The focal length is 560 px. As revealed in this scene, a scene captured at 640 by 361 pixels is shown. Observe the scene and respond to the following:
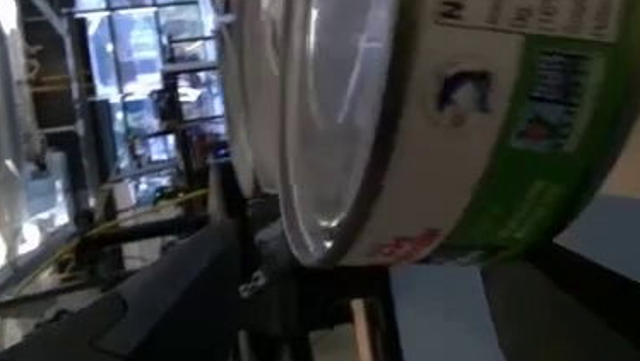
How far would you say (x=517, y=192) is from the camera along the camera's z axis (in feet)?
0.26

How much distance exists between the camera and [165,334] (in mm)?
64

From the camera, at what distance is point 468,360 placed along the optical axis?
0.54 metres

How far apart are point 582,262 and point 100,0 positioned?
495.4cm

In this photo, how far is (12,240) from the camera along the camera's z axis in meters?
4.25

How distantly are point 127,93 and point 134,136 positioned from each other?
365mm

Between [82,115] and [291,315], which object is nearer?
[291,315]

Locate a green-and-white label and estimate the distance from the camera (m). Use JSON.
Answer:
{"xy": [531, 86], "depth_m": 0.070}

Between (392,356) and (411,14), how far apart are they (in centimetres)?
69.9

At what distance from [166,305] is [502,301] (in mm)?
57

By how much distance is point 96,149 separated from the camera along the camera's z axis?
4677mm

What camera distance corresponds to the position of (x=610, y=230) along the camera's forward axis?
336mm

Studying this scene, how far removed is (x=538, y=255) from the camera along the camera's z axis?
0.09 meters

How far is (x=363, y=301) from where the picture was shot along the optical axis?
77.6 cm

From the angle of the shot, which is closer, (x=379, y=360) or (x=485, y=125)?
(x=485, y=125)

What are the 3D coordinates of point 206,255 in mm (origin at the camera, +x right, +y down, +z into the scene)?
(-17, 11, 85)

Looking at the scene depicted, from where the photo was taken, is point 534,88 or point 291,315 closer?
point 534,88

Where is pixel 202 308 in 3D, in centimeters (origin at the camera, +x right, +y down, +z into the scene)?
(-1.6, 1.8, 7.8)
